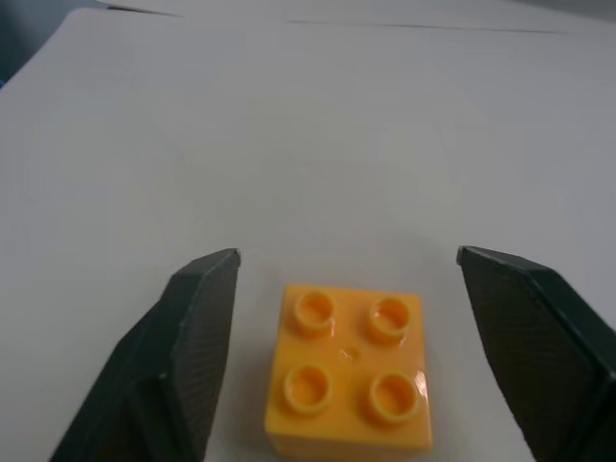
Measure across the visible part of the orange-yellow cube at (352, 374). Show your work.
Real size ≈ 3.3 cm
Opposite edges: (273, 368), (426, 381)
Size in pixels = √((426 − 273)² + (381 − 368)²) = 154 px
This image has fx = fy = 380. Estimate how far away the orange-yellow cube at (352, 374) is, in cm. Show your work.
Distance from the camera = focal length × real size ÷ size in pixels = 380 × 3.3 ÷ 154 = 8.1 cm
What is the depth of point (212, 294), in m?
0.075
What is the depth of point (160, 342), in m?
0.060
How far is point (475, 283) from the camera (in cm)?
8.6
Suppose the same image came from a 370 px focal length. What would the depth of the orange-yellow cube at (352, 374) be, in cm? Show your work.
Distance from the camera = focal length × real size ÷ size in pixels = 370 × 3.3 ÷ 154 = 7.9 cm
